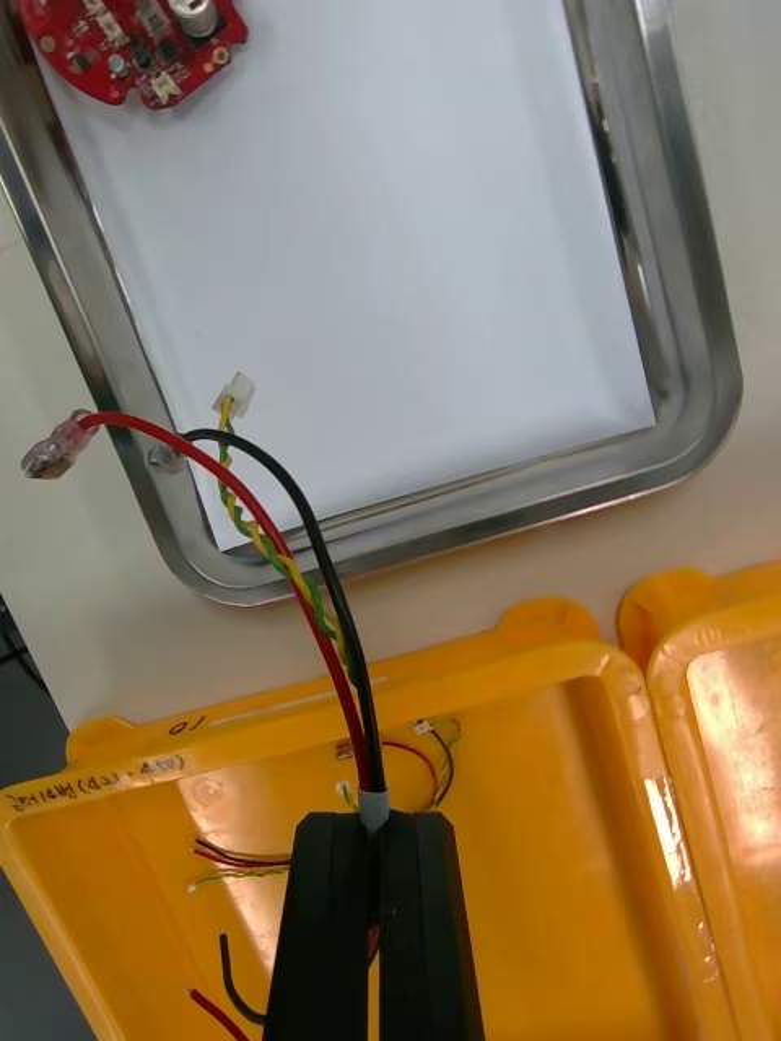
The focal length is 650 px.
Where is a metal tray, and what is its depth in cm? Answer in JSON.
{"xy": [692, 340], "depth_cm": 25.7}
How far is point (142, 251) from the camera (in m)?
0.284
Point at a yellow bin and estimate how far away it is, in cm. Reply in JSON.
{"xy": [570, 765], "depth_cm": 33.3}
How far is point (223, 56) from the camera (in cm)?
25.6
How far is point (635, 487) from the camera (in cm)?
26.4
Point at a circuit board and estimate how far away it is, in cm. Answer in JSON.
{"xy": [140, 49], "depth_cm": 25.1}
